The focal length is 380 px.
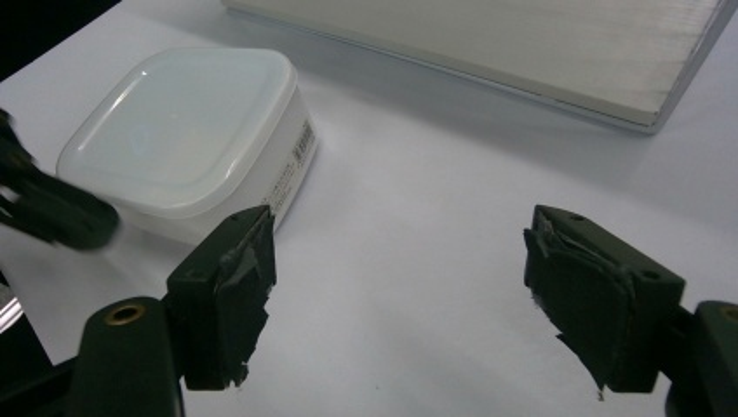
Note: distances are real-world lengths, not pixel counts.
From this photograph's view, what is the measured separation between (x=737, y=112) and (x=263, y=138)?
0.252 m

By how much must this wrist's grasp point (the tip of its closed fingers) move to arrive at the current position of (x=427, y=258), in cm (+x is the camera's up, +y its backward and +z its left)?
(-2.0, -9.0, -2.3)

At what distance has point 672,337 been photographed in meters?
0.066

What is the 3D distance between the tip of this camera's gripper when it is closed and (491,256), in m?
0.100

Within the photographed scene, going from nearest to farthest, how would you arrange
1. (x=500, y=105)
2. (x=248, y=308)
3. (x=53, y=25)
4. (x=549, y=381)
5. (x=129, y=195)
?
(x=248, y=308) < (x=549, y=381) < (x=129, y=195) < (x=500, y=105) < (x=53, y=25)

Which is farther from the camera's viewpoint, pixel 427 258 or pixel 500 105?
pixel 500 105

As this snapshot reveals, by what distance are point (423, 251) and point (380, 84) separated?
0.455 ft

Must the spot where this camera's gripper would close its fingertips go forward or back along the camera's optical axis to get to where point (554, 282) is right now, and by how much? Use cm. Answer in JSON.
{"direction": "back", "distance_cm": 2.6}

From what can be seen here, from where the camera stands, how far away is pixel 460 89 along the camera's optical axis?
0.847 ft

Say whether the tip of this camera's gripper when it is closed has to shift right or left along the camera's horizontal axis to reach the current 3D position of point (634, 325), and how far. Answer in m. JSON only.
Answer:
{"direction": "right", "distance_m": 0.039}

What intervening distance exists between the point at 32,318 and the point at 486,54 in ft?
1.106

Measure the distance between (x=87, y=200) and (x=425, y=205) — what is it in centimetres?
16.8

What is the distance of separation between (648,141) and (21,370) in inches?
14.93

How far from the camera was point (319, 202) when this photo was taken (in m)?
0.237

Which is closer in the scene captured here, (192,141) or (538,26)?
(192,141)

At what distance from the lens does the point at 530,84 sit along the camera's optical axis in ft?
0.756

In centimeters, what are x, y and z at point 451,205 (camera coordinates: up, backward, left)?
(0.1, -21.4, -4.7)

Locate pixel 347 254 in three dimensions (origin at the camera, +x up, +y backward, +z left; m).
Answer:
(-0.026, -0.213, 0.012)

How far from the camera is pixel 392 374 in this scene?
17.6cm

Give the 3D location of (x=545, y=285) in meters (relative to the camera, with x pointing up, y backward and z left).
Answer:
(-0.019, -0.090, -0.042)

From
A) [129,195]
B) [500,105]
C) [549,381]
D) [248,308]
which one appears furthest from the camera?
[500,105]

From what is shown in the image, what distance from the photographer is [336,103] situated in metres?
0.280

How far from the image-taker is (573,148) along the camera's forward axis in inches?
8.48

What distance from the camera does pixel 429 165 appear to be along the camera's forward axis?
232mm

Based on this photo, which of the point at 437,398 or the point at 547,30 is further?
the point at 547,30

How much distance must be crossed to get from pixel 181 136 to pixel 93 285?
126mm

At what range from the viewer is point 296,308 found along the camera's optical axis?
20.4cm
